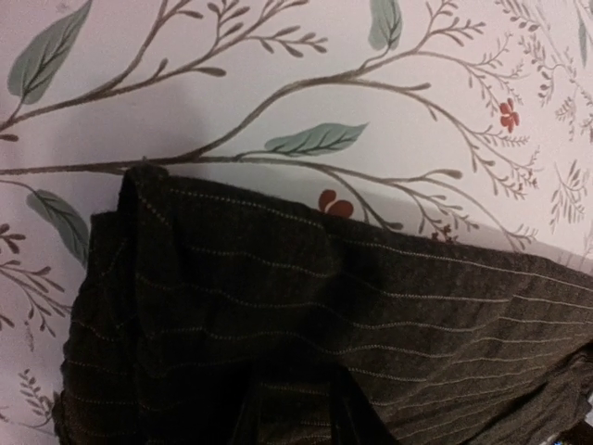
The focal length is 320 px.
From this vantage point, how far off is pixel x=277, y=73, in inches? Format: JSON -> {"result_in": 3}
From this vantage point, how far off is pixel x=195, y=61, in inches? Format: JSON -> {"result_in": 3}
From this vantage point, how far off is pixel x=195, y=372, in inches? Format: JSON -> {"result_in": 3}
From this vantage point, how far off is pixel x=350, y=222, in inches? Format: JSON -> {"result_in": 3}
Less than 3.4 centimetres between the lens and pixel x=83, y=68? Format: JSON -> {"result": false}
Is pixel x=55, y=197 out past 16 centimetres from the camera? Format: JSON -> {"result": false}
